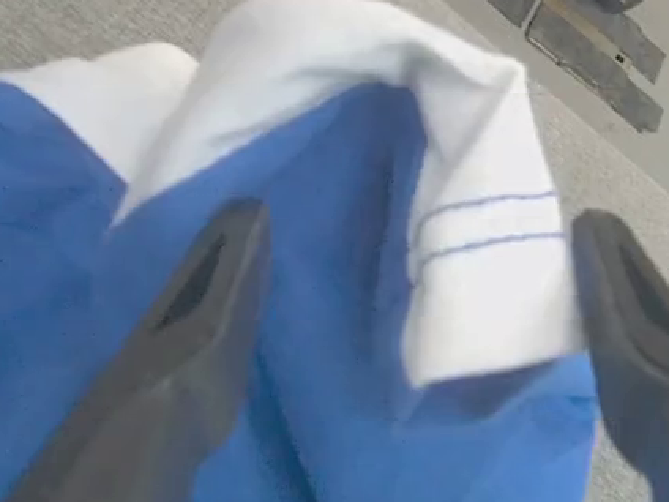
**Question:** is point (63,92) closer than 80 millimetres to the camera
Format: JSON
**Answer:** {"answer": false}

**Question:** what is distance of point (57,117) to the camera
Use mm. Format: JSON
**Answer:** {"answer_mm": 132}

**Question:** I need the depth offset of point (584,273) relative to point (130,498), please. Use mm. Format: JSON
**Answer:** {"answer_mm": 22}

